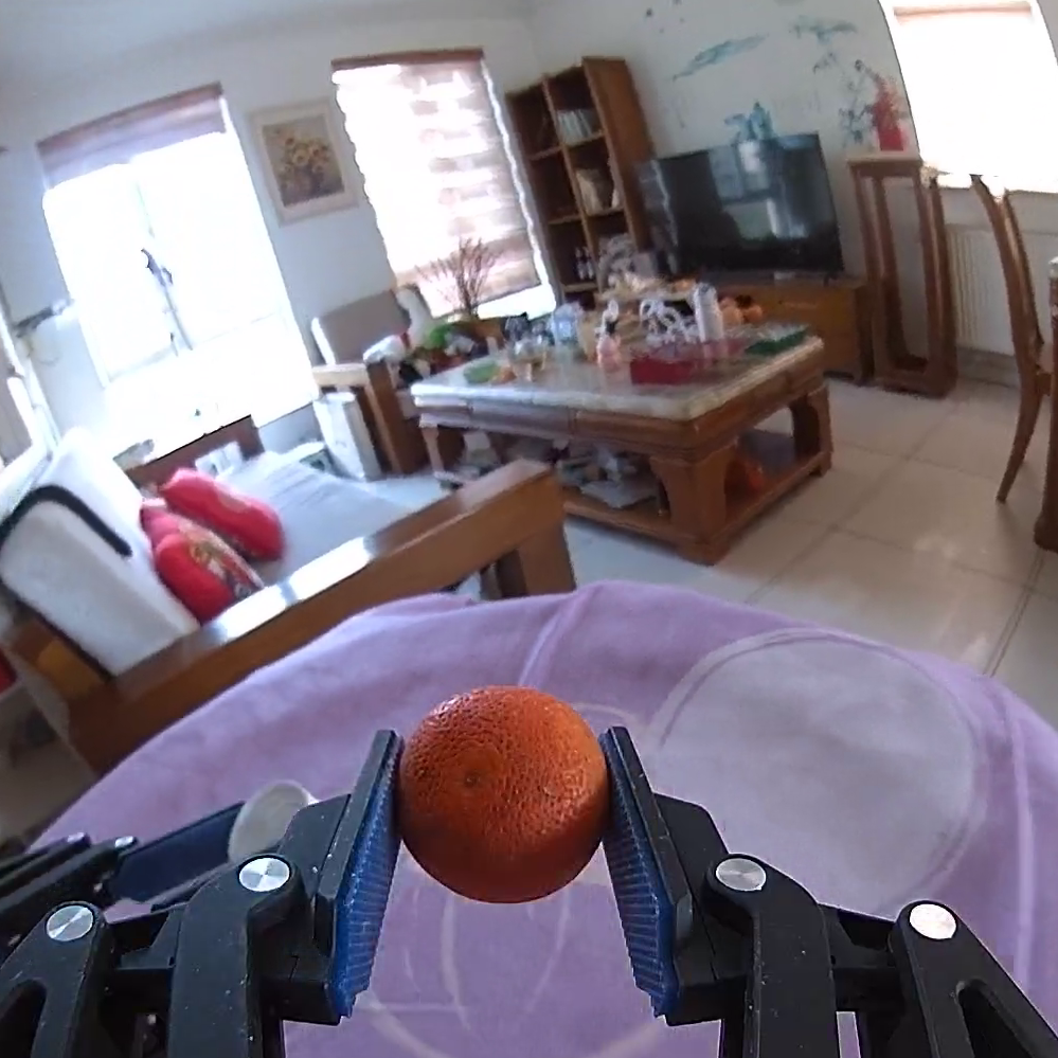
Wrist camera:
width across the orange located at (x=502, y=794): 3.6 cm
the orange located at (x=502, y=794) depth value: 10.3 cm
